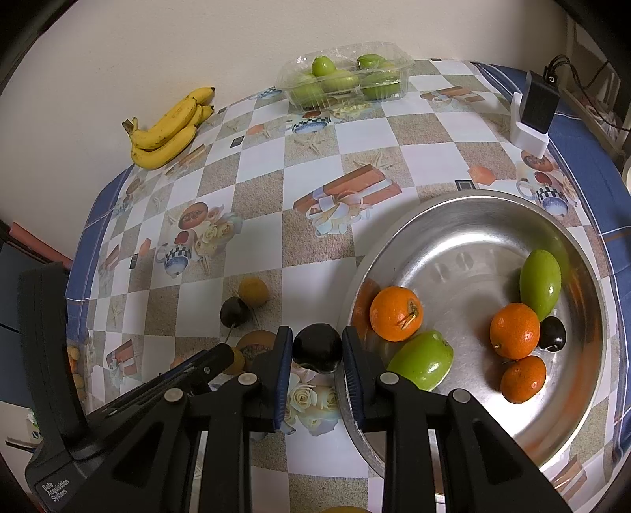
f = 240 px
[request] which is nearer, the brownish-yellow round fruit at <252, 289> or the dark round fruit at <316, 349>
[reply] the dark round fruit
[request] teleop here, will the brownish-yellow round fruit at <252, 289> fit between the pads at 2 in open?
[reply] yes
